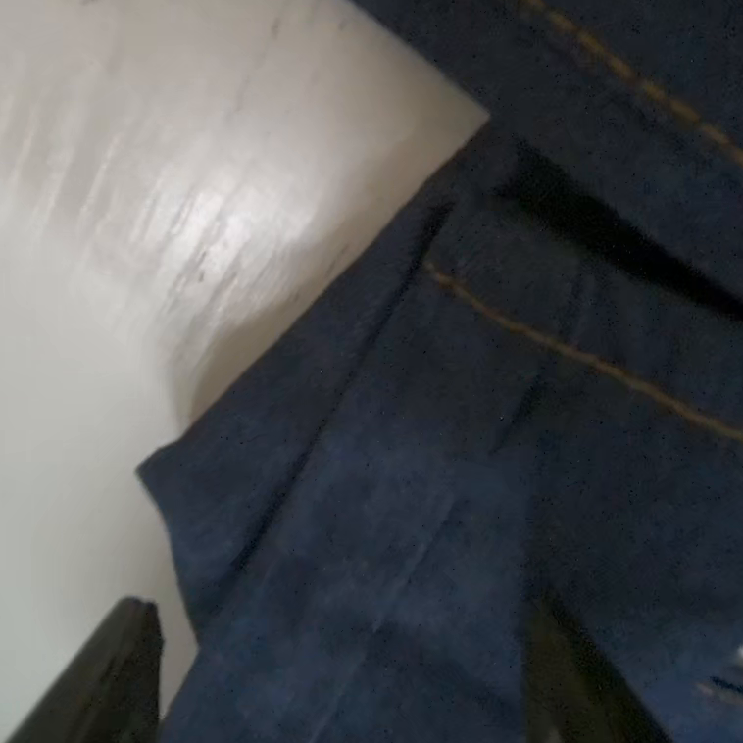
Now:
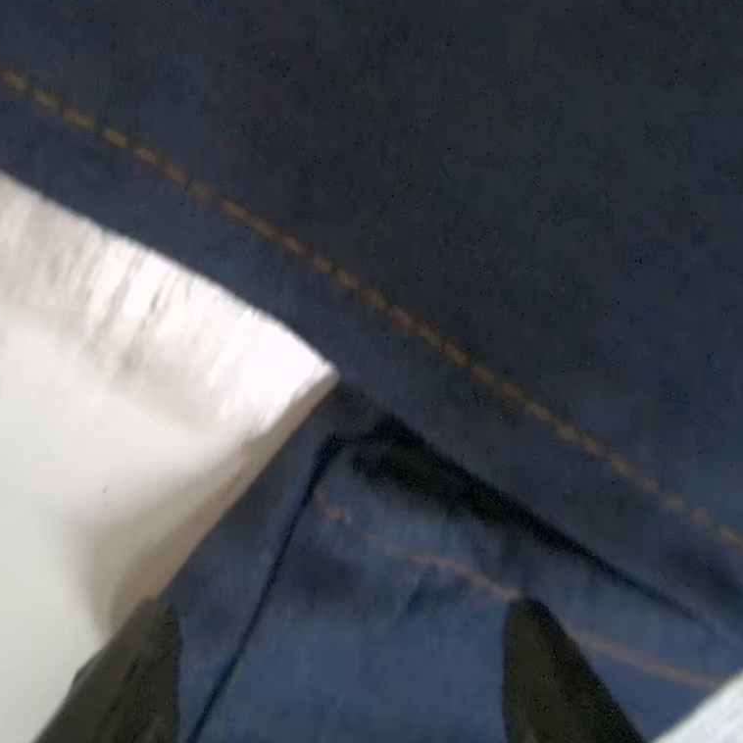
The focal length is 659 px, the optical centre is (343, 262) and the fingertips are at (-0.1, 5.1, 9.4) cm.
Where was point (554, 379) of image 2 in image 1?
[737, 93]
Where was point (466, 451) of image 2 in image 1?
[620, 191]
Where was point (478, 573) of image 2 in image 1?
[609, 363]
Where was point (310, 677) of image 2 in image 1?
[391, 492]
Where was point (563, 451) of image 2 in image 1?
[737, 186]
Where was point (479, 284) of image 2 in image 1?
out of view
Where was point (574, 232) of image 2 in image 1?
out of view
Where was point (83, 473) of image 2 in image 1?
[188, 227]
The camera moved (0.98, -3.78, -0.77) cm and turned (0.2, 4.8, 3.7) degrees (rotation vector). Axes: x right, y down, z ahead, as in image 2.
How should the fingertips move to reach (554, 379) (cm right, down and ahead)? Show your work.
Same point in image 1: (737, 93)
Lens distortion: small
With the camera's turn undone = (737, 93) rotated by (-0.2, -4.8, -3.7) degrees = (654, 81)
Parallax in y = 81 - 379 = -298 px
Pixels from centre = 81 - 262 = -181 px
Depth = (focal length × move down - pixels from centre × move ahead) / parallax = (659 × (-3.78) - (-181) × (-0.77)) / (-298) = (-2491.02 - 139.37) / (-298) = -2630.39 / (-298) = 8.8 cm
Right of the camera = (x - centre x) × depth / focal length = (554 - 343) × 8.8 / 659 = 2.8 cm
Down from the camera = (y - centre y) × depth / focal length = (379 - 262) × 8.8 / 659 = 1.6 cm
Offset = (right, down, depth) - fingertips = (2.8, 1.6, 8.8) - (-0.1, 5.1, 9.4) = (2.9, -3.5, -0.6) cm
Would closing now pinch that exact spot? no
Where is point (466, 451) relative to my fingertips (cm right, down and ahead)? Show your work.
Same point in image 1: (620, 191)
Lens distortion: small
With the camera's turn undone = (620, 191) rotated by (-0.2, -4.8, -3.7) degrees = (552, 180)
Parallax in y = 180 - 451 = -271 px
Pixels from centre = 180 - 262 = -82 px
Depth = (focal length × move down - pixels from centre × move ahead) / parallax = (659 × (-3.78) - (-82) × (-0.77)) / (-271) = (-2491.02 - 63.14) / (-271) = -2554.16 / (-271) = 9.4 cm
Right of the camera ≈ 1.8 cm
Down from the camera ≈ 2.5 cm
Offset = (right, down, depth) - fingertips = (1.8, 2.5, 9.4) - (-0.1, 5.1, 9.4) = (1.9, -2.6, 0.0) cm
Would closing now pinch that exact spot? no
